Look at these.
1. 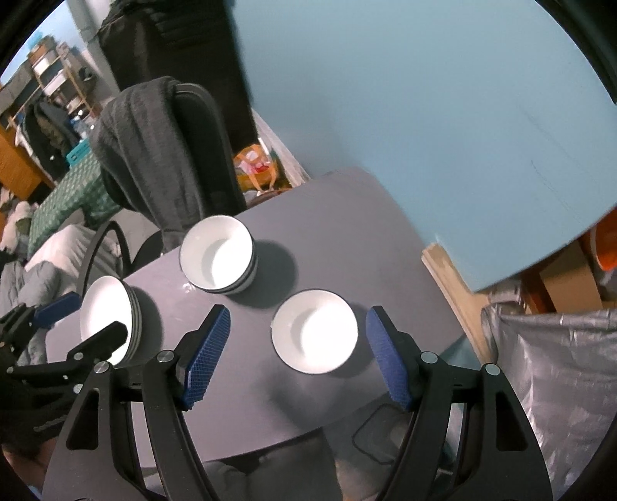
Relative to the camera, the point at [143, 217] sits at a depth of 1.177 metres.
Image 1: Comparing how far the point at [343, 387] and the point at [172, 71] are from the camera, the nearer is the point at [343, 387].
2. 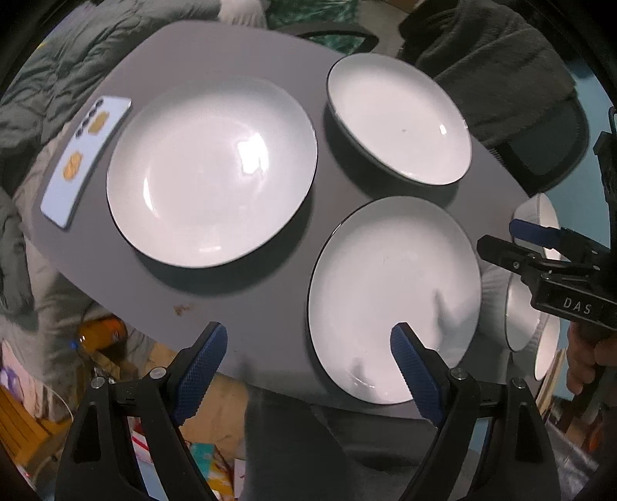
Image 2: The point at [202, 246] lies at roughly 0.163 metres from the camera.
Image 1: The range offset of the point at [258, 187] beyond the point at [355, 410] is 0.642 metres.
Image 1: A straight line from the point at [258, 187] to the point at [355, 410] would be 0.834 metres long.
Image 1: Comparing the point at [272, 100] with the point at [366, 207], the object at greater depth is the point at [272, 100].
